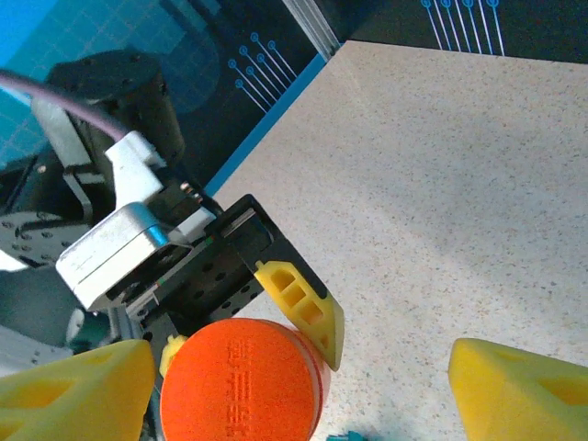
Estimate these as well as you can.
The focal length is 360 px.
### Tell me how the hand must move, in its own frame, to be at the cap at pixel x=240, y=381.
1.9 centimetres left, 2.1 centimetres down, 1.0 centimetres forward

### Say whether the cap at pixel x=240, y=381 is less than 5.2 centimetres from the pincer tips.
yep

